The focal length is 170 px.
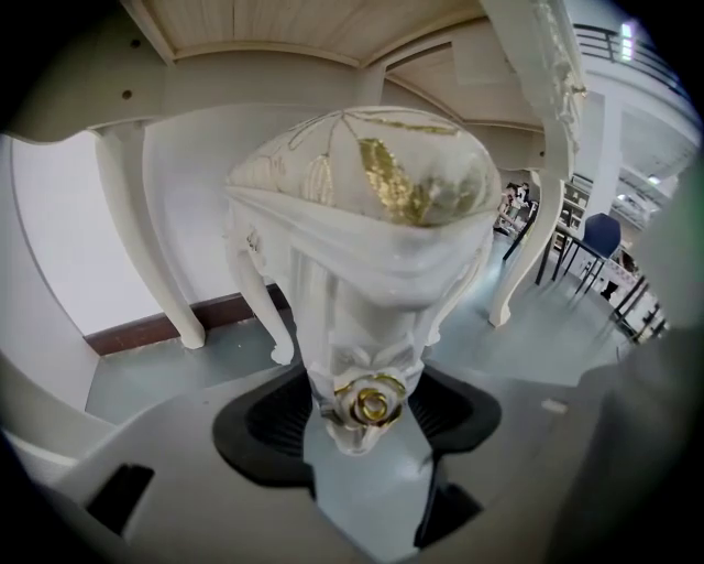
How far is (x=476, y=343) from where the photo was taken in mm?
494

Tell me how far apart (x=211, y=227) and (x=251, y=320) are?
0.970 ft

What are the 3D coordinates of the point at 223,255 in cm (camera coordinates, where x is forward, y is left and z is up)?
(38.0, 35.6, 6.8)

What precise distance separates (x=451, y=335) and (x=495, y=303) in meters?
0.21

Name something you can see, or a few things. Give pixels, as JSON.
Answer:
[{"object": "stool", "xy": [374, 176]}, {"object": "table", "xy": [275, 26]}]

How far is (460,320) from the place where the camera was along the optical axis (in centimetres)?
57.4

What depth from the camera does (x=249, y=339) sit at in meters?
0.42

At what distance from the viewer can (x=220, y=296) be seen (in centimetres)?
41.7

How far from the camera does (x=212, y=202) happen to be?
288mm

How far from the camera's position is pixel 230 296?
0.43 m

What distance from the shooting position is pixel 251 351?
39.2 cm

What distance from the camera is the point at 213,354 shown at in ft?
1.18

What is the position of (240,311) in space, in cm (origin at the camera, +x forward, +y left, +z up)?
(44.9, 35.4, -9.6)

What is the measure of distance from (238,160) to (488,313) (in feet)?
3.26
